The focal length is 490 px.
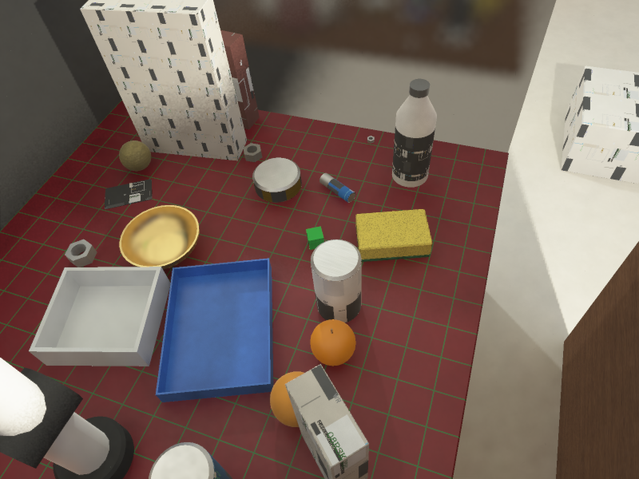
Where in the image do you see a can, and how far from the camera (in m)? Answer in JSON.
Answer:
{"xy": [277, 180], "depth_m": 0.845}

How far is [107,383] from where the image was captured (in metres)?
0.675

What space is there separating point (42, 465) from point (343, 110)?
87.9 cm

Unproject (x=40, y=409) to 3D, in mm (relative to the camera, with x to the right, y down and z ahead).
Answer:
(-262, 159, 456)

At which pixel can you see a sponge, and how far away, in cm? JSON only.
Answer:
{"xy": [393, 235], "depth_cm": 75.3}

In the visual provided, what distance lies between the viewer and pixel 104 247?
0.824 meters

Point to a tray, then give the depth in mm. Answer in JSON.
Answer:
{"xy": [103, 317], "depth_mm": 737}

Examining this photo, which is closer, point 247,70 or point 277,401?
point 277,401

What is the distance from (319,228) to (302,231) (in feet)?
0.135

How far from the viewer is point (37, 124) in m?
0.887

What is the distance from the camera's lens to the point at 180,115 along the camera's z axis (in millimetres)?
870

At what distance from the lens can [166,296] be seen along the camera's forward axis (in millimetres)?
752

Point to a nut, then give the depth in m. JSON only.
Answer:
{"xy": [255, 152], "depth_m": 0.920}

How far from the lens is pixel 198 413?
0.642m

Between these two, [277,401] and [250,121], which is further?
[250,121]

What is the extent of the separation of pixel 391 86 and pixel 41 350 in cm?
80.7

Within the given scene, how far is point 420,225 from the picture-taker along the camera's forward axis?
0.762 metres

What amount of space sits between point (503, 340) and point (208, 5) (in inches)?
43.57

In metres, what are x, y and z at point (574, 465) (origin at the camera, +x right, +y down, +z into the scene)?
(0.539, 0.478, 1.027)

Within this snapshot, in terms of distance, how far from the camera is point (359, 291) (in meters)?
0.666
